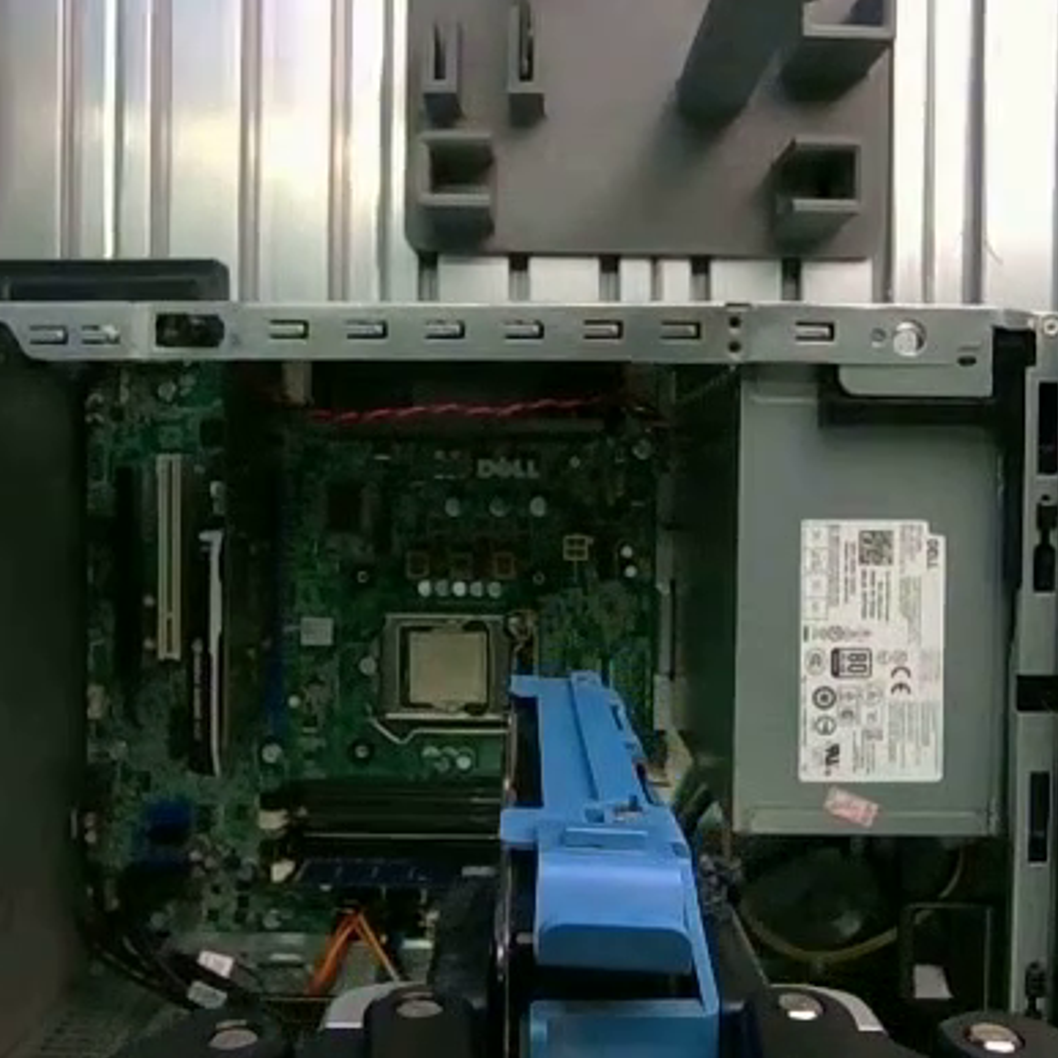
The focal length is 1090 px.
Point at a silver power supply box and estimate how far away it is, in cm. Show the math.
Position in the image: (862, 632)
Edge pixels: (885, 370), (885, 832)
Span in pixels = 832 - 370 = 462 px
True span ≈ 13.6 cm
Distance from the camera = focal length × true span / span in pixels = 1090 × 13.6 / 462 = 32.1 cm
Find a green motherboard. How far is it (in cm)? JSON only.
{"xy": [411, 575], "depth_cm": 45.3}
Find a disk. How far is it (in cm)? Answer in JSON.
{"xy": [597, 854], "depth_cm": 14.0}
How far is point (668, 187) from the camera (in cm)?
46.7
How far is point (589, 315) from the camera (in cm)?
30.3
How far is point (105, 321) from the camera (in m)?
0.304
